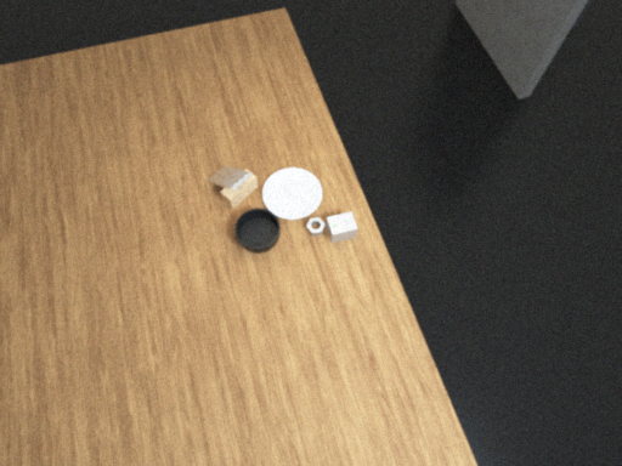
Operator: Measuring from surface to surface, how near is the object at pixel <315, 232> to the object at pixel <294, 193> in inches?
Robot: 0.6
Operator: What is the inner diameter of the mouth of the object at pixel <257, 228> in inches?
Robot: 3.9
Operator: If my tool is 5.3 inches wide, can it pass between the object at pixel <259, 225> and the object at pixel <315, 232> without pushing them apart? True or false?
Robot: false
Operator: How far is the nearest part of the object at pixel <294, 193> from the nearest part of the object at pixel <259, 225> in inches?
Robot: 0.5
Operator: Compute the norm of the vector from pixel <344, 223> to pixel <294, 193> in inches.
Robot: 6.5
